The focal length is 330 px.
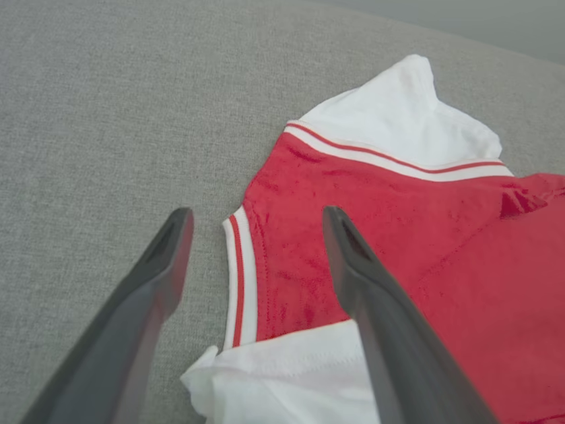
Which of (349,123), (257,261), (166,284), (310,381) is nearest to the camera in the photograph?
(166,284)

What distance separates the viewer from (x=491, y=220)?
22.6cm

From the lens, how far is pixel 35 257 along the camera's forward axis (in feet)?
0.51

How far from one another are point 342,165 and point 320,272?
0.07 meters

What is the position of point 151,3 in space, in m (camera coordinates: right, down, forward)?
(-0.114, -0.185, 0.267)

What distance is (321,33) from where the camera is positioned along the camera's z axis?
0.30m

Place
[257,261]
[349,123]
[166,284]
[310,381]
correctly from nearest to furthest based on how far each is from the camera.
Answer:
1. [166,284]
2. [310,381]
3. [257,261]
4. [349,123]

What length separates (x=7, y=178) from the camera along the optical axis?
0.17 m

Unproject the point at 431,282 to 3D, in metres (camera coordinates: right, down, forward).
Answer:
(0.088, 0.041, 0.206)

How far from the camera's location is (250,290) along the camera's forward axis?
174 millimetres

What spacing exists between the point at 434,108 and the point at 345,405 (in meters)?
0.23

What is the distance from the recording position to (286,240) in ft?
0.62

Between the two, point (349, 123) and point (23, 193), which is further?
point (349, 123)

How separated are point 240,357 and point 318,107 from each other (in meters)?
0.18

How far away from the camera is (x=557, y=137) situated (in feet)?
1.05

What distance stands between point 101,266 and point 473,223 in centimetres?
22.1

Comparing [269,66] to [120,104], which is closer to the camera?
[120,104]

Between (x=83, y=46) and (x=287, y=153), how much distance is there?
176 millimetres

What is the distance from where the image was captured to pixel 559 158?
0.994 ft

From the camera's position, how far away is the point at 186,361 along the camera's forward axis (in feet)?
0.52

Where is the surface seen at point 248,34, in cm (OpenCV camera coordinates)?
(-2.9, -15.5, 27.5)

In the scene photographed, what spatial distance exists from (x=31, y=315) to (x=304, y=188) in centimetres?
16.2

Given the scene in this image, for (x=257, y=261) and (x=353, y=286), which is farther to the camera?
(x=257, y=261)
